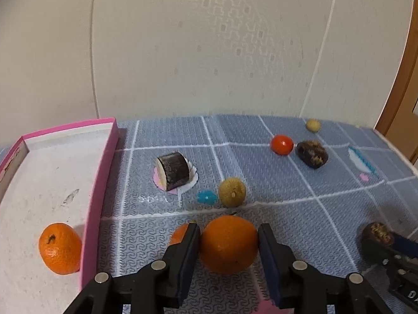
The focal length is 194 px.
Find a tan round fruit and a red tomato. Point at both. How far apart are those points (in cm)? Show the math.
Tan round fruit: pixel (232, 191), depth ≈ 17.0 cm
Red tomato: pixel (282, 144), depth ≈ 24.7 cm
Offset across the image ≈ 8.7 cm
Depth offset = 24.7 - 17.0 = 7.7 cm
Straight-line distance = √(offset across the image² + depth offset²) = √(8.7² + 7.7²) = 11.6 cm
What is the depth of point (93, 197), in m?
0.127
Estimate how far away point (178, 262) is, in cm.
7.7
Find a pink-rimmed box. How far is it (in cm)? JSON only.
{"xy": [102, 174], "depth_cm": 16.0}
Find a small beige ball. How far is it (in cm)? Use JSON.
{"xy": [313, 125], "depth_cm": 32.6}
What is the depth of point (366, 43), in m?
0.282
